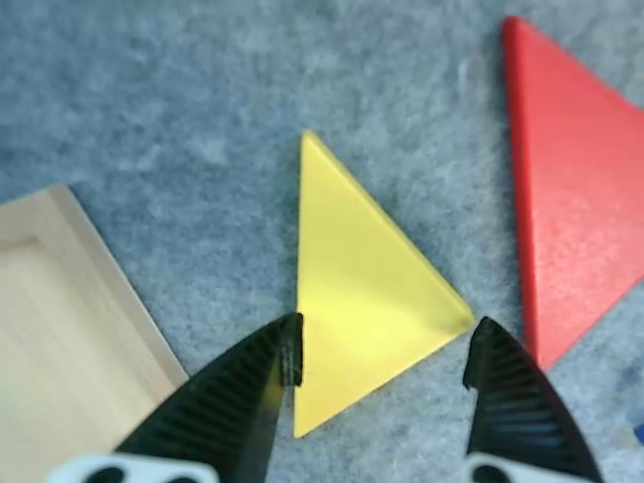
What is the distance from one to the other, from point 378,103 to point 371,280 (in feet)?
0.147

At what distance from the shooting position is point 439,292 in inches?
4.68

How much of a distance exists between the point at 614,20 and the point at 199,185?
0.107 meters

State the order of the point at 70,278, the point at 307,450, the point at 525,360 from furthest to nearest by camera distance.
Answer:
the point at 307,450 → the point at 70,278 → the point at 525,360

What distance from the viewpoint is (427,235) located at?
0.125m

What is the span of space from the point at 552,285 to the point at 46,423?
0.168 meters

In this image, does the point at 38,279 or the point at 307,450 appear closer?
the point at 38,279

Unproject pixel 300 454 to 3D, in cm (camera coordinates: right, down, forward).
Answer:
(-1.2, 7.5, 16.1)

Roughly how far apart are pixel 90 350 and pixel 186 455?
0.273 feet

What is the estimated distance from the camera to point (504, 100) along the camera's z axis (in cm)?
11.0

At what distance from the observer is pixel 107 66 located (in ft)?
0.359

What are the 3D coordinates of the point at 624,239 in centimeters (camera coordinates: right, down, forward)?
(7.4, -0.1, 11.6)

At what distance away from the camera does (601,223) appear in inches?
4.48

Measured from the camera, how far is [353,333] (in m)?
0.125

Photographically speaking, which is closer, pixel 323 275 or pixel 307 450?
pixel 323 275

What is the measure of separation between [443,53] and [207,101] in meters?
0.058

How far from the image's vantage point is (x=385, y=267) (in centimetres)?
11.7

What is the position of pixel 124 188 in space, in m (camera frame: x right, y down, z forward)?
(-0.056, -0.014, 0.122)

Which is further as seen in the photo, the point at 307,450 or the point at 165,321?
the point at 307,450

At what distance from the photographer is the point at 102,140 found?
0.383ft

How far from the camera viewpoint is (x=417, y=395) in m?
0.149

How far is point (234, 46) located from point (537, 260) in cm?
9.2

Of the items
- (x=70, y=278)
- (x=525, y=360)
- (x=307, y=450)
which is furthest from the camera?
(x=307, y=450)
